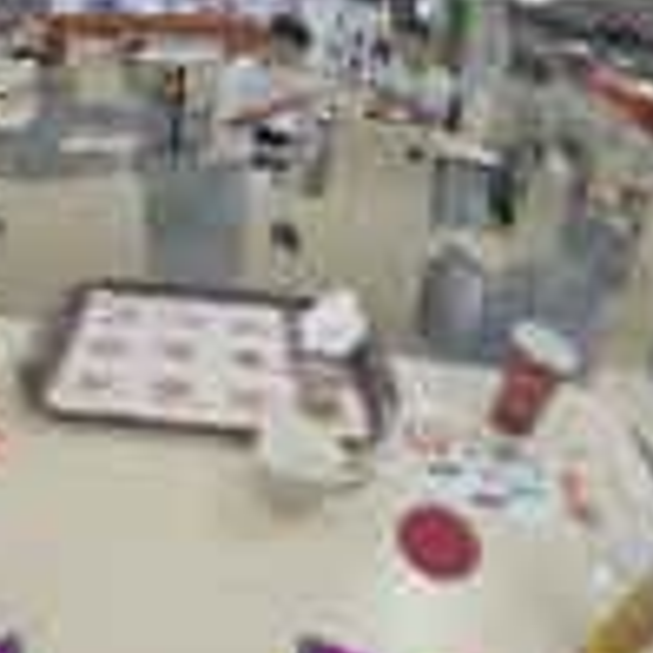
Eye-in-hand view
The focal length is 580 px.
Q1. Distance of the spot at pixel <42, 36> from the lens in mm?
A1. 5458 mm

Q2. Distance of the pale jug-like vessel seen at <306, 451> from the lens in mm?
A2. 530 mm

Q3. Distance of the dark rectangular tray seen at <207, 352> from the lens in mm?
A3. 696 mm

